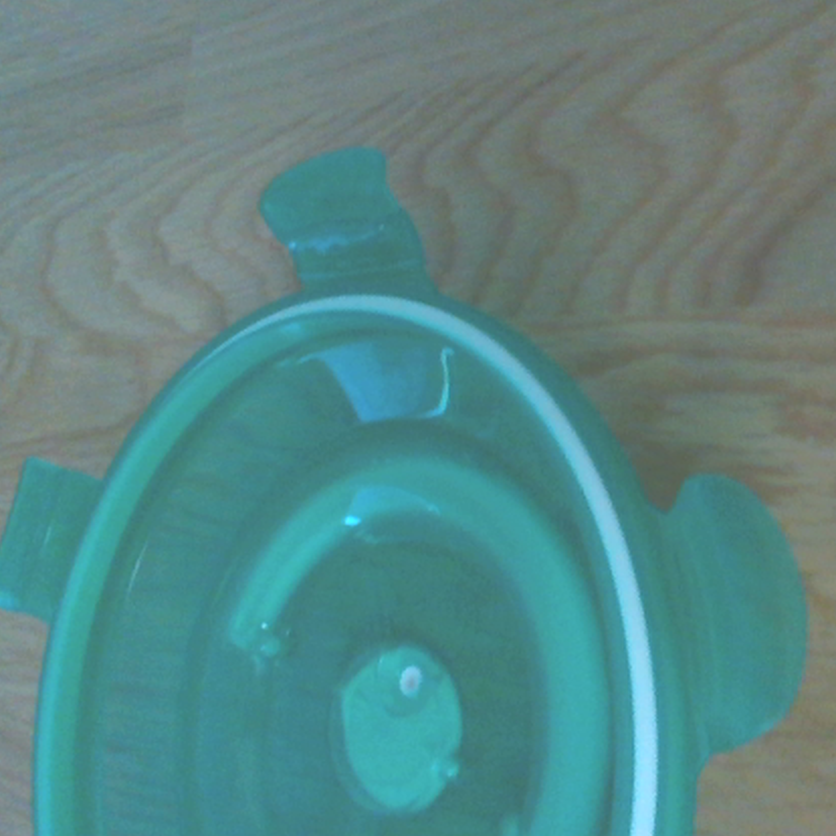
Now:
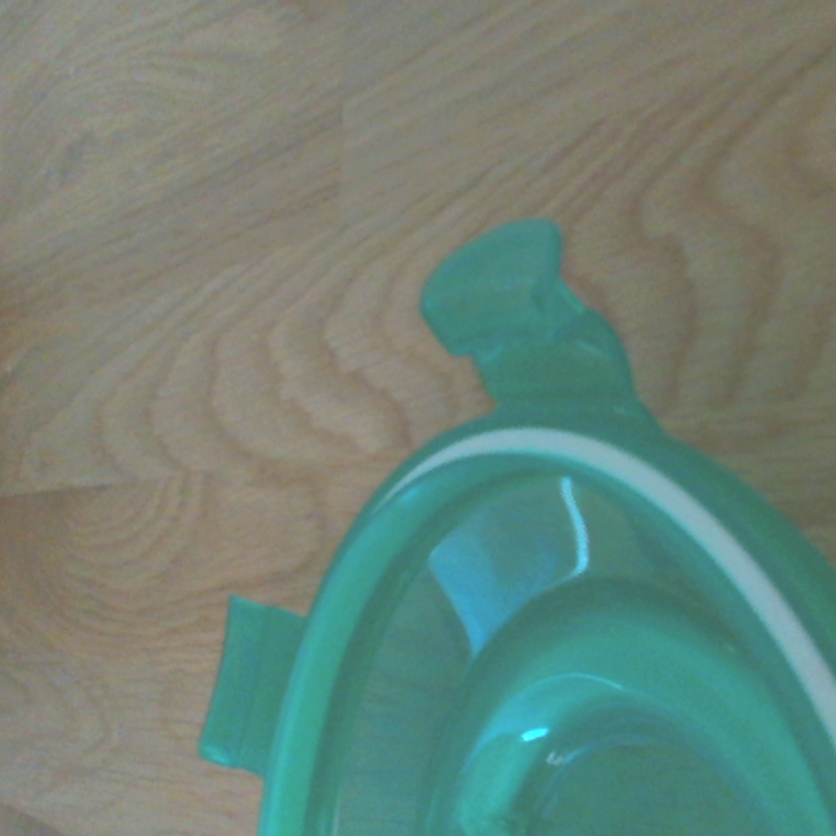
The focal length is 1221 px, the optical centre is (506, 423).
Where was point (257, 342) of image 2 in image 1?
[94, 230]
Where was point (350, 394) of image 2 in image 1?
[175, 283]
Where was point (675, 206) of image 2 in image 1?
[446, 167]
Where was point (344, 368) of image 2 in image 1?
[172, 261]
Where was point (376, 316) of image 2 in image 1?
[204, 220]
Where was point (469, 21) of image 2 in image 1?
out of view
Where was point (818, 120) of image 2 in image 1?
[548, 120]
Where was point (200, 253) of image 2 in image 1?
[47, 146]
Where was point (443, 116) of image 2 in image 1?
[276, 65]
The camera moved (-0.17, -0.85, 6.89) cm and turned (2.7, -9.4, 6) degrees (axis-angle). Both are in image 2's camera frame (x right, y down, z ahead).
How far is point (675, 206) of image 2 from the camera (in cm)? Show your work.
Match in image 1: (446, 167)
Lens distortion: small
Without the rotation = (446, 167) rotated by (-2.7, 9.4, -6) degrees = (623, 223)
Parallax in x = 623 - 675 = -52 px
Pixels from centre = 623 - 506 = 117 px
Depth = (focal length × move right - pixels from centre × move ahead) / parallax = (1221 × (-0.17) - 117 × 6.89) / (-52) = (-207.57 - 806.13) / (-52) = -1013.7 / (-52) = 19.5 cm
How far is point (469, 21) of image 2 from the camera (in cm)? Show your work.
Match in image 1: out of view, so can't triangulate
Depth by eye ≈ 24.1 cm
